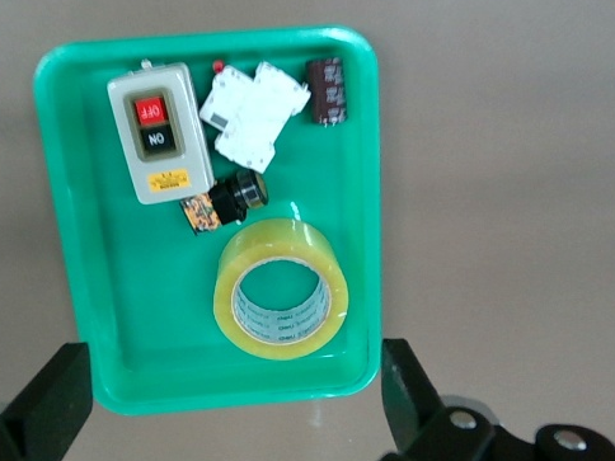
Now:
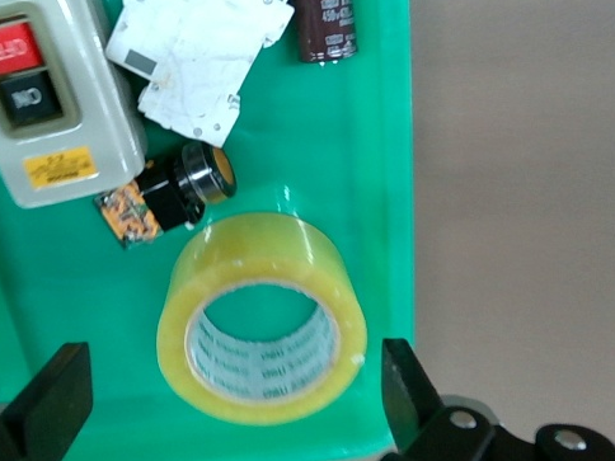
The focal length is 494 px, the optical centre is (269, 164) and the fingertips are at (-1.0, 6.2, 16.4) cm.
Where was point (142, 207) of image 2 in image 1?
[210, 209]
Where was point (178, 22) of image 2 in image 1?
[243, 99]
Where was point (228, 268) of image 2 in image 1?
[262, 248]
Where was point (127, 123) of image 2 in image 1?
[207, 156]
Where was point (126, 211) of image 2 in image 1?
[199, 211]
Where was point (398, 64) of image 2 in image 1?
[371, 128]
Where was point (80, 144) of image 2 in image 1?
[182, 167]
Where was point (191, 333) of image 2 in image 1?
[235, 291]
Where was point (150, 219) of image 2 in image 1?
[214, 216]
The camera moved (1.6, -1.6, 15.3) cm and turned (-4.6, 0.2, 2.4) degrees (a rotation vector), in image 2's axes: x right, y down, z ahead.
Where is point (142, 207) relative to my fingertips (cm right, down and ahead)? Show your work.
Same point in image 1: (210, 209)
Lens distortion: small
Without the rotation = (210, 209) rotated by (4.6, -0.2, -2.4) degrees = (210, 172)
Parallax in x = 210 - 142 = 68 px
Pixels from centre = 210 - 269 = -59 px
Depth = (focal length * move right - pixels from centre * move ahead) / parallax = (494 * 1.6 - (-59) * 15.3) / 68 = (790.4 - (-902.7)) / 68 = 1693.1 / 68 = 24.9 cm
Right of the camera = (x - centre x) * depth / focal length = (142 - 269) * 24.9 / 494 = -6.4 cm
Down from the camera = (y - centre y) * depth / focal length = (207 - 164) * 24.9 / 494 = 2.2 cm
From the fingertips = (right, down, depth) - fingertips = (-6.4, 2.2, 24.9) - (-1.0, 6.2, 16.4) = (-5.4, -4.0, 8.5) cm
Between the fingers? no
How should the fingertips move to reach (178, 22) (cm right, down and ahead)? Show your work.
Same point in image 1: (243, 99)
Lens distortion: small
Without the rotation = (243, 99) rotated by (4.6, -0.2, -2.4) degrees = (237, 59)
Parallax in x = 237 - 178 = 59 px
Pixels from centre = 237 - 269 = -32 px
Depth = (focal length * move right - pixels from centre * move ahead) / parallax = (494 * 1.6 - (-32) * 15.3) / 59 = (790.4 - (-489.6)) / 59 = 1280 / 59 = 21.7 cm
Right of the camera = (x - centre x) * depth / focal length = (178 - 269) * 21.7 / 494 = -4.0 cm
Down from the camera = (y - centre y) * depth / focal length = (22 - 164) * 21.7 / 494 = -6.2 cm
From the fingertips = (right, down, depth) - fingertips = (-4.0, -6.2, 21.7) - (-1.0, 6.2, 16.4) = (-3.0, -12.4, 5.3) cm
Between the fingers? no
